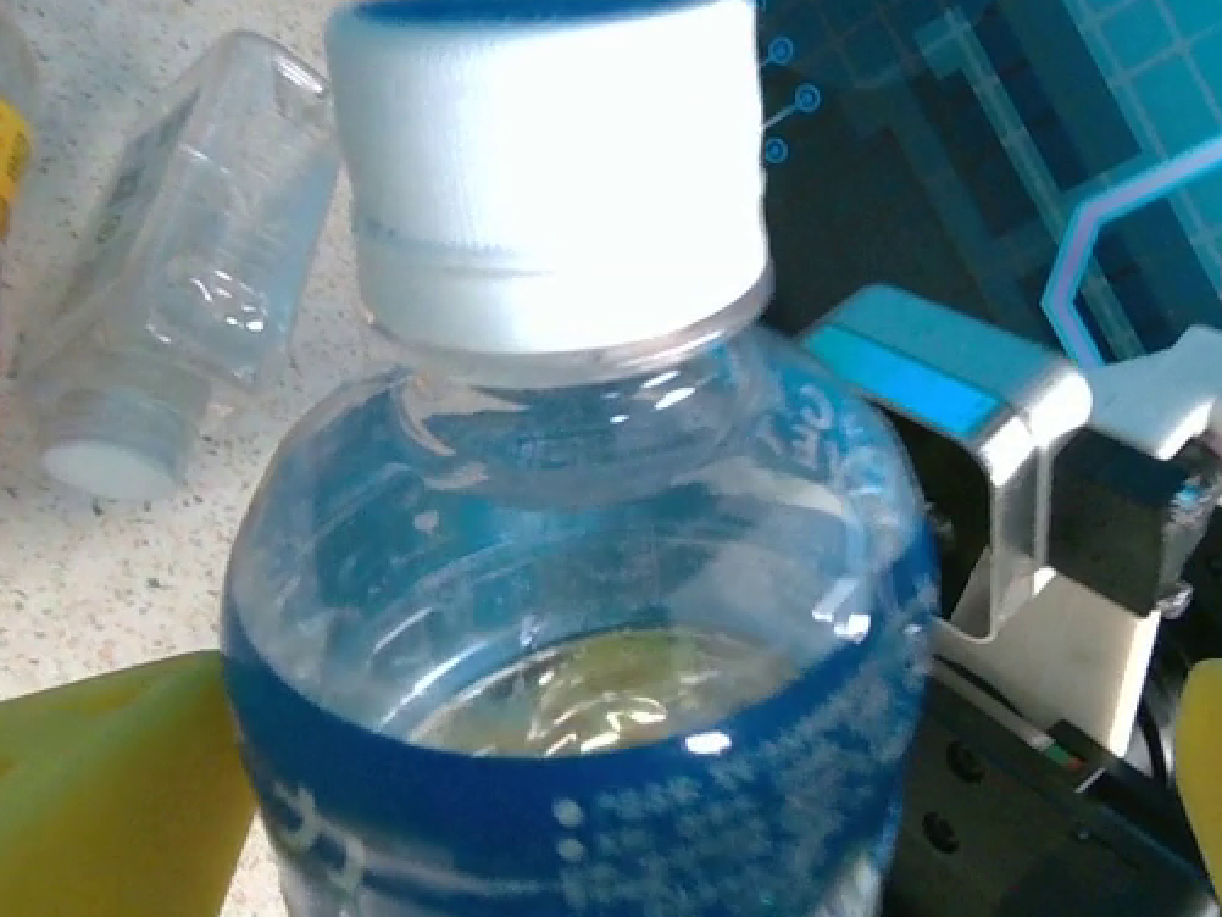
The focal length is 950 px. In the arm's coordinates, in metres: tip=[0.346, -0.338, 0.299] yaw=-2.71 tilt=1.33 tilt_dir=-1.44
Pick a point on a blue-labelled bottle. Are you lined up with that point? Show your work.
Blue-labelled bottle: pixel (567, 762)
Going straight down, the gripper lands at: (720, 705)
Gap right in the image ≈ -0.026 m
Gap up in the image ≈ -0.014 m
Image right, in the arm's axes = (cos(yaw), sin(yaw)) = (cos(-2.71), sin(-2.71)) = (-0.908, -0.418)
Image up, in the arm's axes = (-sin(yaw), cos(yaw)) = (0.418, -0.908)
Move = gap right · image right + gap up · image up = -0.026 · (-0.908, -0.418) + (-0.014) · (0.418, -0.908) = (0.018, 0.024) m
Target = tip + move = (0.346, -0.338) + (0.018, 0.024) = (0.364, -0.314) m
Length of the move = √(0.018² + 0.024²) = 0.030 m
Lined up (within 0.02 m)? 0.030 ≥ 0.02, so no
